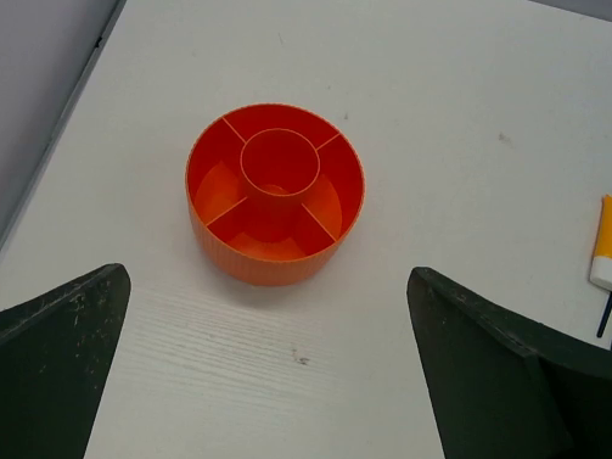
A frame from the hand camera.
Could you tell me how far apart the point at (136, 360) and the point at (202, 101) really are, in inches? About 11.0 in, straight-line.
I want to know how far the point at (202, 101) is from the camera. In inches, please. That's 20.4 in.
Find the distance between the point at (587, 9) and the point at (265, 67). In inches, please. approx 20.2 in
